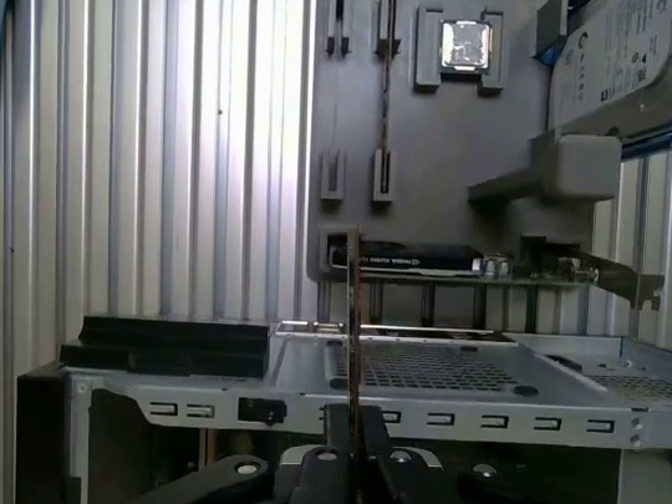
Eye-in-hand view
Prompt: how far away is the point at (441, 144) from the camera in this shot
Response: 0.362 meters

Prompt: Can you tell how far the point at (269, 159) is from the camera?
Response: 0.364 meters

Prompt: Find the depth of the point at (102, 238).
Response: 0.358 meters

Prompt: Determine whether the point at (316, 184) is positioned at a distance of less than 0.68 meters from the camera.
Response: yes

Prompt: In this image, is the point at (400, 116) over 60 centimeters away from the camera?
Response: no

